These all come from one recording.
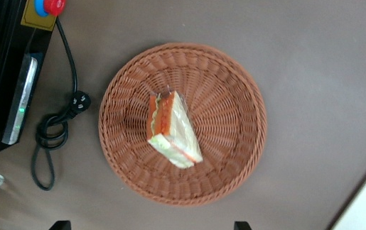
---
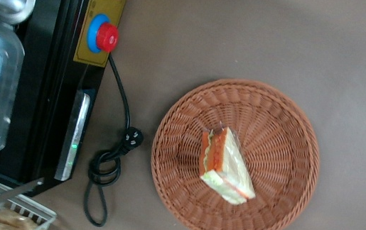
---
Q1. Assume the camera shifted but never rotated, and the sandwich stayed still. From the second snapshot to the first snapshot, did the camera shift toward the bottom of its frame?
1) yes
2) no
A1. 1) yes

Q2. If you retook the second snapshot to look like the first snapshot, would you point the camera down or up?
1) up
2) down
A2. 2) down

